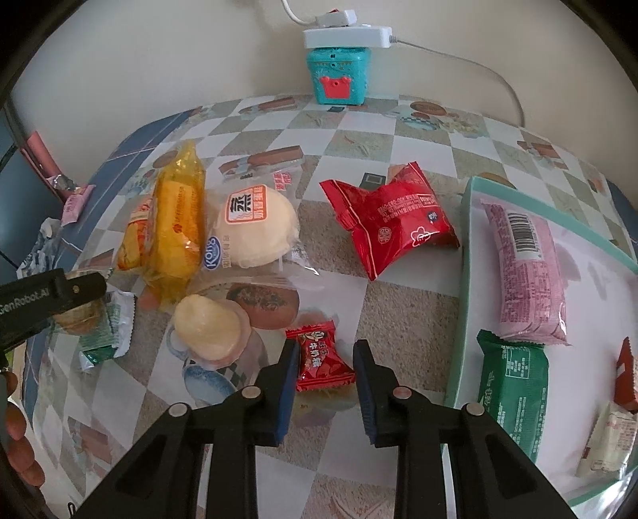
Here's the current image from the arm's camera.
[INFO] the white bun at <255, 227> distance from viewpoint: 0.140 metres
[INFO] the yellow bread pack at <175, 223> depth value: 0.128 metres
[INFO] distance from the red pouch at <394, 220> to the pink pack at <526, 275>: 0.088 metres
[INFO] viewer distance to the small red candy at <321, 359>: 0.115 metres
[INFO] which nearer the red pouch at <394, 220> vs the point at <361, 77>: the red pouch at <394, 220>
